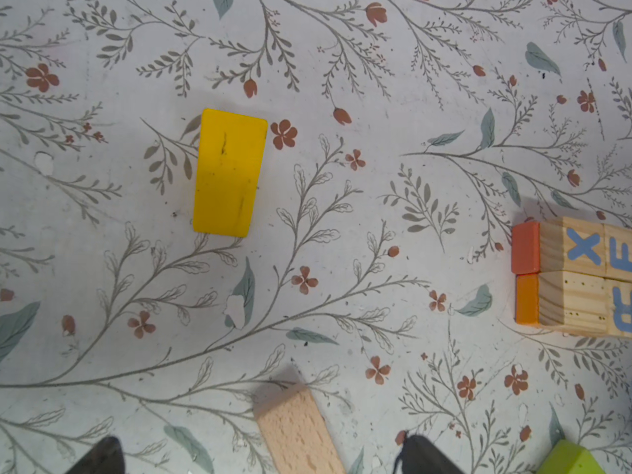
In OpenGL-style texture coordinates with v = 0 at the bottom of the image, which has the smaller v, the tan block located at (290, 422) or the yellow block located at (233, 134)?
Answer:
the tan block
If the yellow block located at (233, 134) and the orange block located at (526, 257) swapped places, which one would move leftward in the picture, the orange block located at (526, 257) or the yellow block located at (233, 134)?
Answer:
the orange block
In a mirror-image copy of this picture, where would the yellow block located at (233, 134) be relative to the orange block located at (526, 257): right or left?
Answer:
right
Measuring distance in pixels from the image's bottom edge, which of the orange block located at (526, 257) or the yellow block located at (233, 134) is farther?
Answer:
the yellow block
